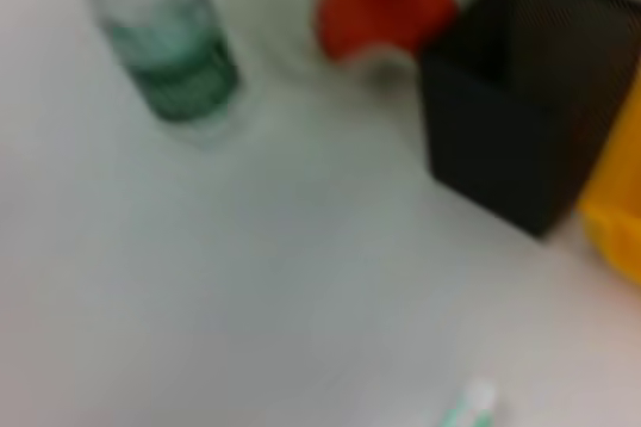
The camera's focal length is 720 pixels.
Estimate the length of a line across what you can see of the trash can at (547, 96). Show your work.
Physical size ≈ 9.1 cm
Opposite edges: (433, 39), (610, 128)
Size in pixels = √((610 - 433)² + (128 - 39)²) = 198 px
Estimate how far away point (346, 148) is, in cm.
43.3
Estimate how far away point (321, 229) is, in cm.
40.2
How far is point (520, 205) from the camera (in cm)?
34.6
